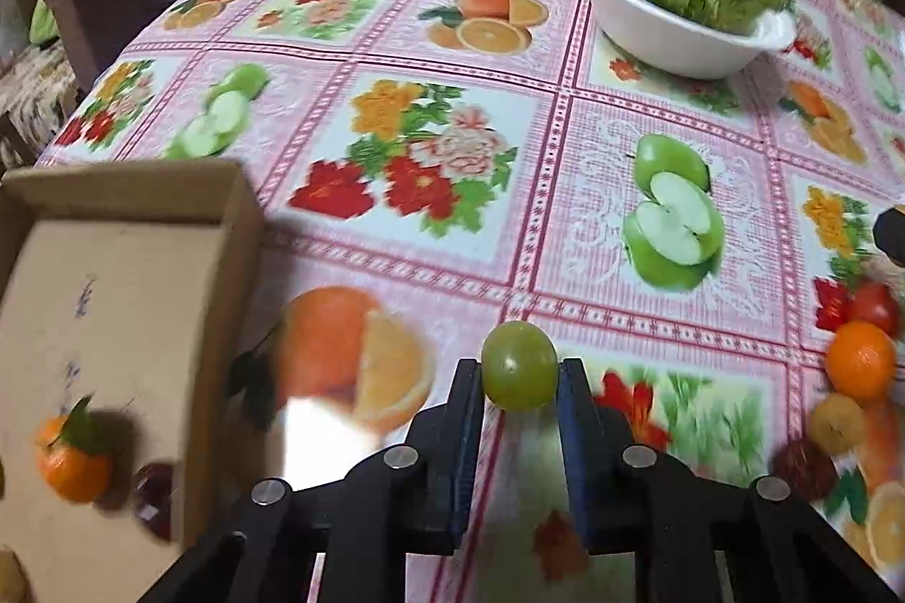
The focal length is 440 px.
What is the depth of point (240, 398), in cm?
13.2
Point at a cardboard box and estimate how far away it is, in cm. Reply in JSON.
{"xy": [245, 247], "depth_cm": 14.4}
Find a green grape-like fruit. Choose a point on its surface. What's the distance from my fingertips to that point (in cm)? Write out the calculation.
Where the fingertips would meet: pixel (517, 373), depth ≈ 13.1 cm
Green grape-like fruit: pixel (521, 365), depth ≈ 11.2 cm
Forward = object depth − fingertip depth = 11.2 − 13.1 = -1.9 cm
Right of the fingertips ≈ 0.1 cm
Down from the fingertips ≈ -0.7 cm
Distance = √(forward² + right² + down²) = √((-1.9)² + 0.1² + (-0.7)²) = 2.0 cm
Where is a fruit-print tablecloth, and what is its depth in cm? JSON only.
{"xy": [410, 161], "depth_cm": 19.3}
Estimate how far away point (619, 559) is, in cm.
11.9
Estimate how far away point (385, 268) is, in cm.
16.6
